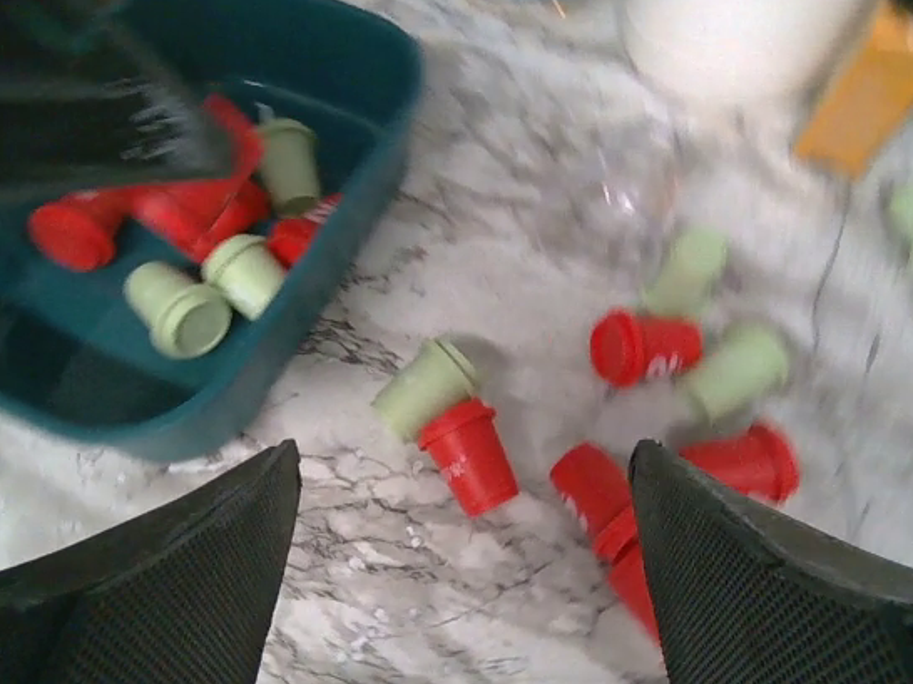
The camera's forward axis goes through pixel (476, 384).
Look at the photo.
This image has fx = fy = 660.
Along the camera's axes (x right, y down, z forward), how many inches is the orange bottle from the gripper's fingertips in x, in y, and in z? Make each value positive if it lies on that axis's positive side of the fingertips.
(7.8, -6.6, 5.7)
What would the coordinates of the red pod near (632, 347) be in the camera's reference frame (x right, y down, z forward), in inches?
(2.7, -0.6, 11.2)
